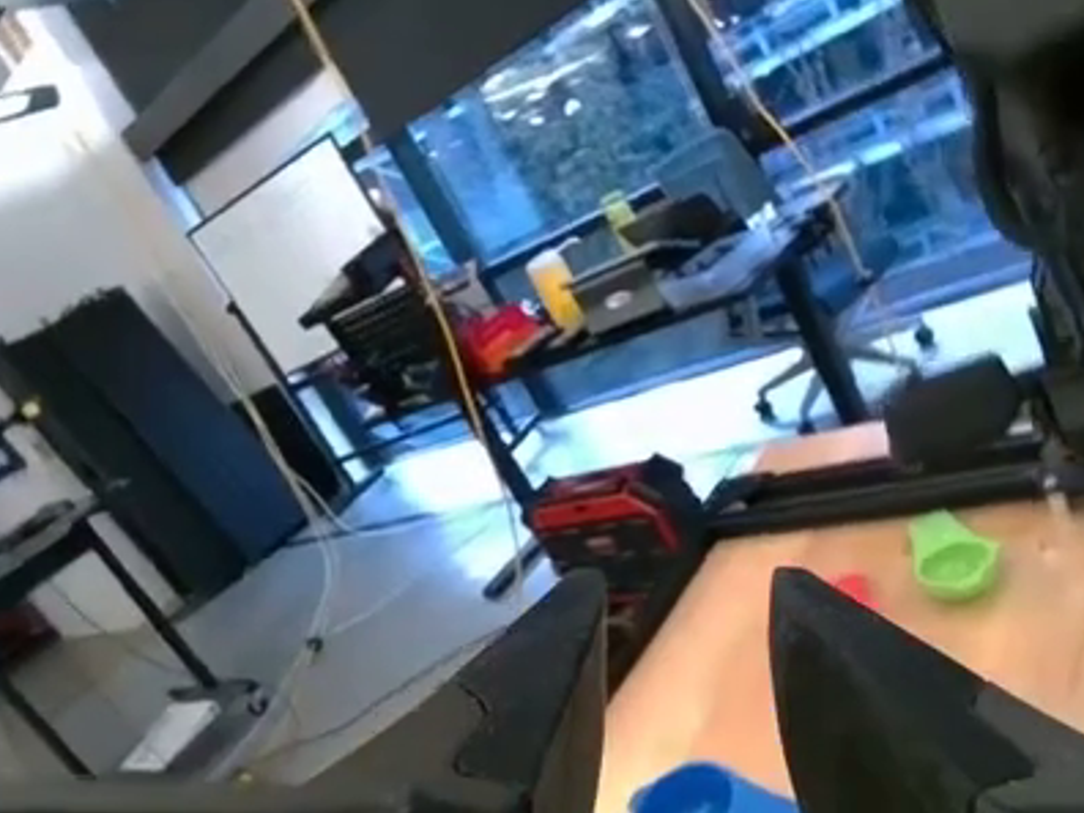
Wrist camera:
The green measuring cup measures 5.8 cm across.
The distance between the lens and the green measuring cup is 60.9 cm.
